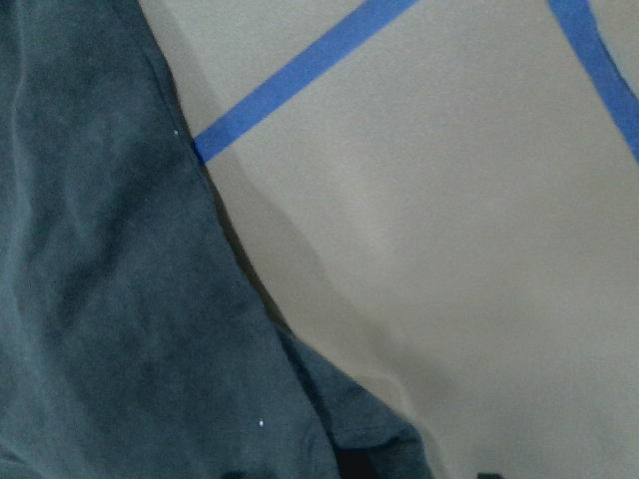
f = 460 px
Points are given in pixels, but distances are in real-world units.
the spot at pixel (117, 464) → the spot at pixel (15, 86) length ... 150 millimetres
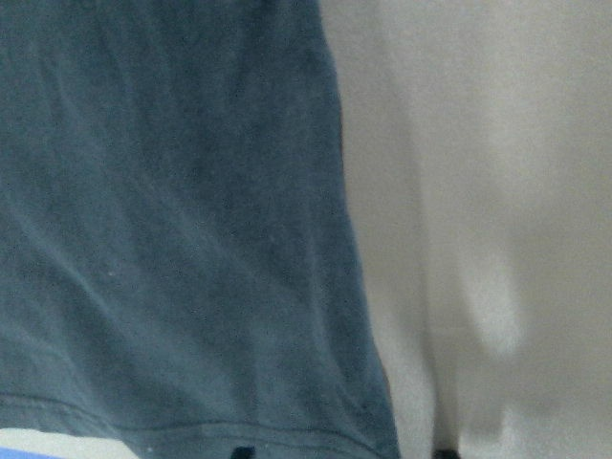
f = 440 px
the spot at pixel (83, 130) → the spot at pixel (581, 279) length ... 159 millimetres
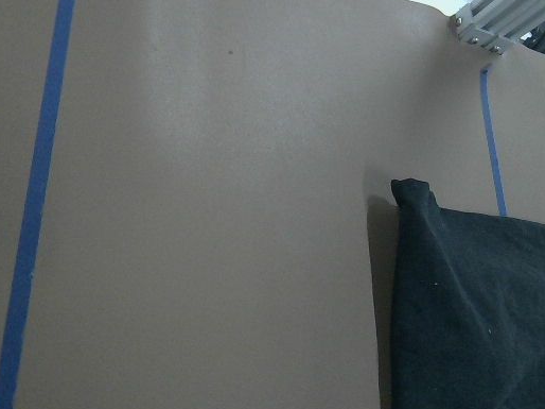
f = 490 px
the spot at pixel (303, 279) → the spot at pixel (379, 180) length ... 117 millimetres
